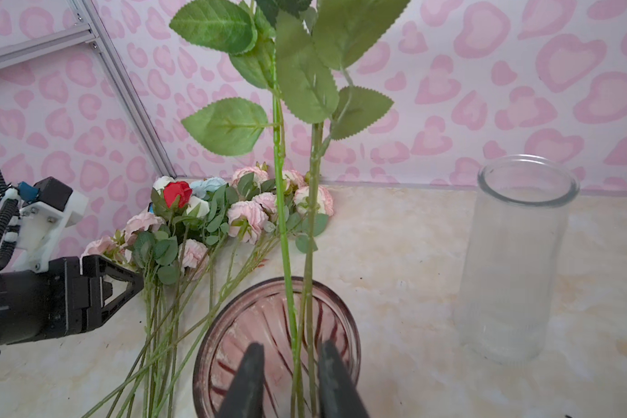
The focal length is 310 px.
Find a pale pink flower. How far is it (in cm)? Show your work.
Location: (244, 210)
Edge pixels: (227, 211), (262, 228)
Apparent size = √((262 - 227)² + (228 - 211)²) = 39 px
Real size ≈ 7.1 cm
Distance from the camera = focal length · real size / apparent size = 310 · 7.1 / 39 = 56.4 cm
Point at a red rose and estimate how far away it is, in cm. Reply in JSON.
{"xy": [177, 190], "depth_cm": 58.9}
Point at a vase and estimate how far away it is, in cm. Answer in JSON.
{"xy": [253, 318], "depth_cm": 20.7}
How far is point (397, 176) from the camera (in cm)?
63.1
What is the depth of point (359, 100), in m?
0.196
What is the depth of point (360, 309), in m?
0.417
